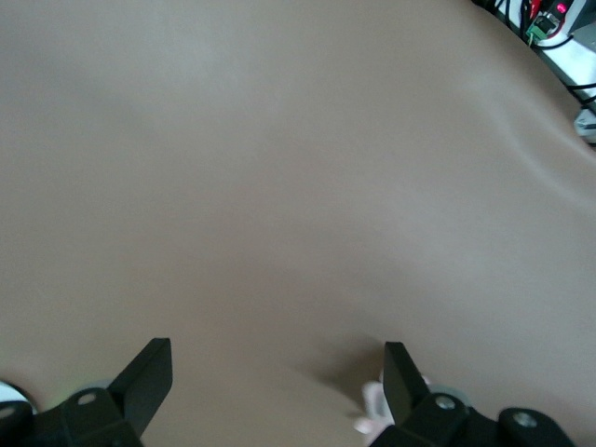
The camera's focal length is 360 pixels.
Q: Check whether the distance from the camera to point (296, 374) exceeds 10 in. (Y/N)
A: Y
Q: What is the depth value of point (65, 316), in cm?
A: 57.2 cm
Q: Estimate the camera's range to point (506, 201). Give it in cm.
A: 56.8 cm
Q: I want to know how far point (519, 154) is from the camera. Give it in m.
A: 0.548 m
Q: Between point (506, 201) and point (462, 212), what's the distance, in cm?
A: 7.3 cm
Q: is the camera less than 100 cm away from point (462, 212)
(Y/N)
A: Y
